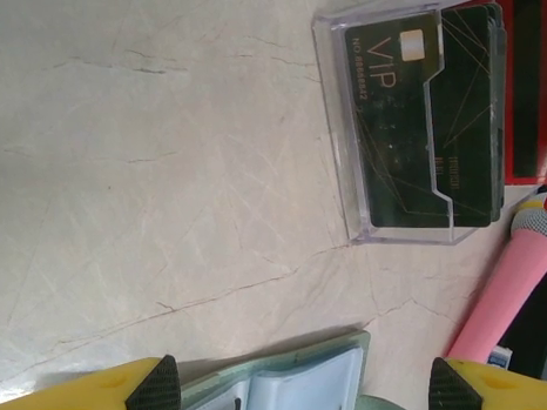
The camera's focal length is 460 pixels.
<question>How far back from the lens is the stick near (513,283)?</question>
<answer>33.6 centimeters</answer>
<question>The stick near (513,283) to the black card near (466,101), how far?</question>
<answer>21.6 centimeters</answer>
<question>Range to the black card near (466,101)?</question>
<answer>17.7 centimeters</answer>
<question>Okay, how far behind pixel (474,381) does pixel (18,370) sit?</question>
<answer>5.7 centimeters</answer>
<question>Out of pixel (134,138) and pixel (299,351), which is closer in?</question>
<answer>Pixel (134,138)</answer>
<question>dist pixel (474,381) to pixel (299,351)?</question>
<answer>14.3 centimeters</answer>
<question>For this image, determine the depth of pixel (109,287).</question>
<answer>14.5 centimeters</answer>
